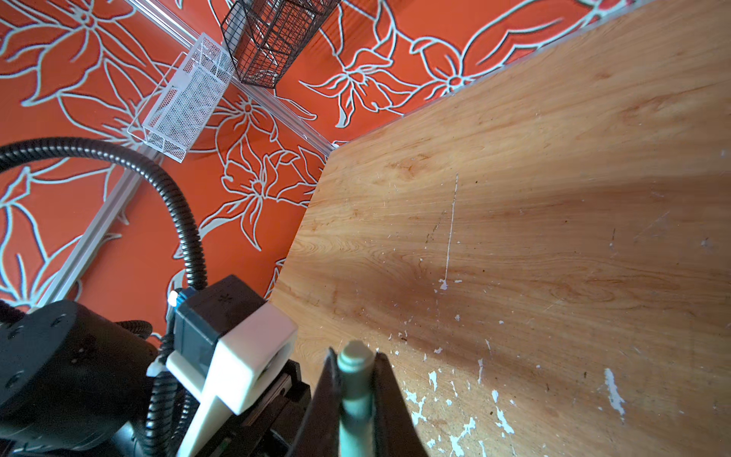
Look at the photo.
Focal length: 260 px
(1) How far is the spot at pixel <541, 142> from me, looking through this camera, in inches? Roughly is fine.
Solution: That's 13 in.
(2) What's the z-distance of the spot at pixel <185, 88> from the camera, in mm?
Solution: That's 566 mm.
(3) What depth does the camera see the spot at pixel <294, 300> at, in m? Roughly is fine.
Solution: 0.64 m.
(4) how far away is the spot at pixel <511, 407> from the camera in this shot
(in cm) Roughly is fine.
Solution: 24 cm.
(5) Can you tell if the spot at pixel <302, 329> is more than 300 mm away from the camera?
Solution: Yes.
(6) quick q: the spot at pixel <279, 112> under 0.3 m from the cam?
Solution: No.
